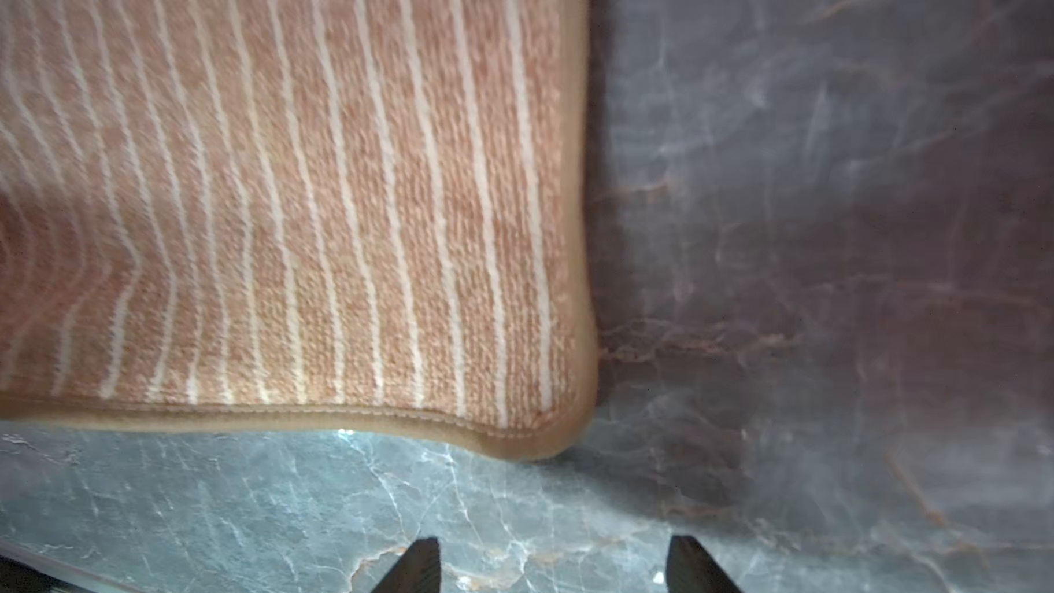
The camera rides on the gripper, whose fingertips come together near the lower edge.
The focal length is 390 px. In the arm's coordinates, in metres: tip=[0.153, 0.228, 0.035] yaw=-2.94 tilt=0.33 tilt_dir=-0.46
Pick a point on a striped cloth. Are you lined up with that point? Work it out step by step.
Striped cloth: at (291, 181)
Spot straight below the gripper: (573, 495)
Gap right in the image ≈ -0.083 m
Gap up in the image ≈ 0.086 m
Image right, in the arm's axes = (cos(yaw), sin(yaw)) = (cos(-2.94), sin(-2.94)) = (-0.980, -0.200)
Image up, in the arm's axes = (-sin(yaw), cos(yaw)) = (0.200, -0.980)
Move = gap right * image right + gap up * image up = -0.083 * (-0.980, -0.200) + 0.086 * (0.200, -0.980) = (0.099, -0.068) m
Target = tip + move = (0.153, 0.228) + (0.099, -0.068) = (0.252, 0.160) m
Distance to move = sqrt(0.099^2 + (-0.068)^2) = 0.120 m
Lined up (within 0.02 m)? 0.120 >= 0.02, so no
